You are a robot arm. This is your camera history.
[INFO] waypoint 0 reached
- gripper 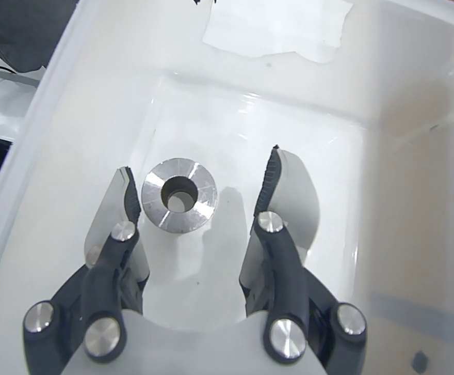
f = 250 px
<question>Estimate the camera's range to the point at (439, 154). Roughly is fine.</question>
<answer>14 cm</answer>
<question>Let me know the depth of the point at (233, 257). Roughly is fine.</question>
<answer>17 cm</answer>
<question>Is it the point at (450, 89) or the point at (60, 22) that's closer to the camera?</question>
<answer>the point at (450, 89)</answer>
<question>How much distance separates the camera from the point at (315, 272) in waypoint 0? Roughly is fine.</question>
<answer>18 cm</answer>
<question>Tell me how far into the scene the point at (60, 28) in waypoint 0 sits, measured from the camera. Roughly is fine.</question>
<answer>30 cm</answer>
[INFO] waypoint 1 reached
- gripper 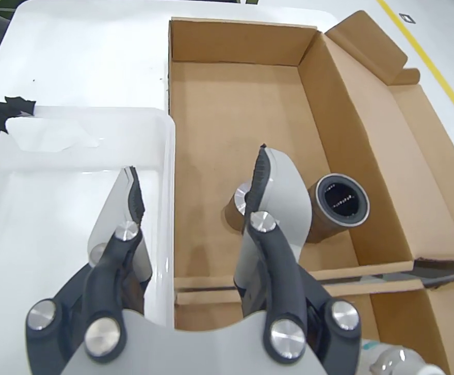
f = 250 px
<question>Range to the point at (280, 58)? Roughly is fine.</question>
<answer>38 cm</answer>
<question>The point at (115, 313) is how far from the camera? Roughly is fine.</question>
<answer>6 cm</answer>
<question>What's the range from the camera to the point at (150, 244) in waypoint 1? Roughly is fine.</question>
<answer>26 cm</answer>
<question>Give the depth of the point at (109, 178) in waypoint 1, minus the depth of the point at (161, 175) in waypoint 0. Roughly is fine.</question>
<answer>15 cm</answer>
